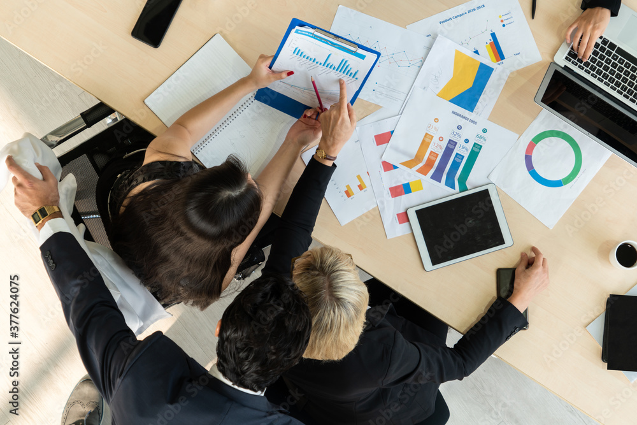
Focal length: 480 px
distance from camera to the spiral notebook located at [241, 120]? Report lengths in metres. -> Looking through the camera, the spiral notebook located at [241, 120] is about 1.26 m away.
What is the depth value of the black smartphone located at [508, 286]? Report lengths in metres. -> The camera is separated from the black smartphone located at [508, 286] by 1.22 m.
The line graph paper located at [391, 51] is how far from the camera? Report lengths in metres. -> In camera coordinates, the line graph paper located at [391, 51] has a depth of 1.23 m.
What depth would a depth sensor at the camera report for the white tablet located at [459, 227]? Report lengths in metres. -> The camera's distance to the white tablet located at [459, 227] comes out to 1.22 m.
